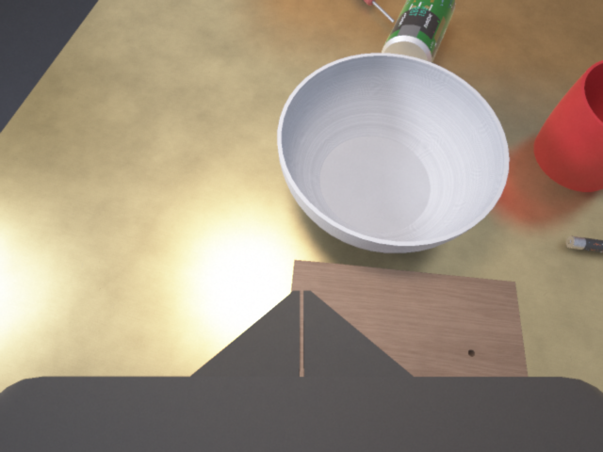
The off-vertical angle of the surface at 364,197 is 90°.
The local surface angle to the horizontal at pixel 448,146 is 53°.
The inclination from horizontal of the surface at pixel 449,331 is 0°.
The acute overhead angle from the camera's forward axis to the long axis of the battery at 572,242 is 85°.
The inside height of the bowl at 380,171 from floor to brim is 8.4 cm.
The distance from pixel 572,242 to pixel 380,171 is 22.3 cm.
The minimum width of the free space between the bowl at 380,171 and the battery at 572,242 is 12.6 cm.
